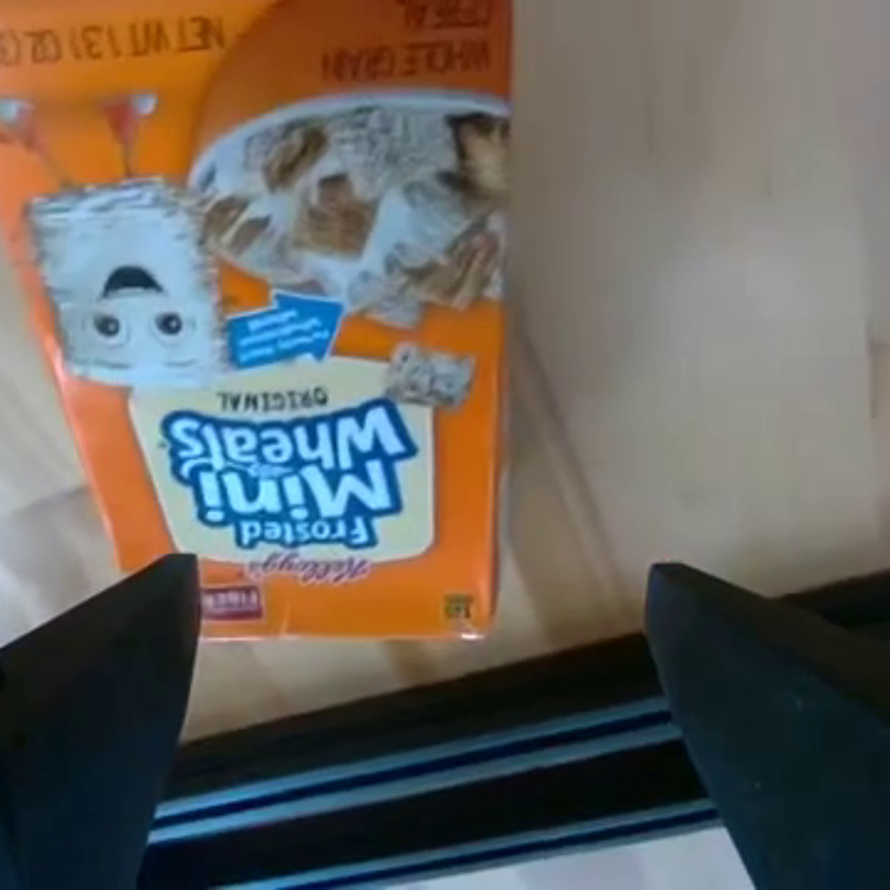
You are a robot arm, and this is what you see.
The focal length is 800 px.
Input: Which direction, left or right, aligns the end effector with the orange cereal box at (238, 149)?
Output: left
Input: i need the depth for the orange cereal box at (238, 149)
I need it in mm. Number only.
Output: 113
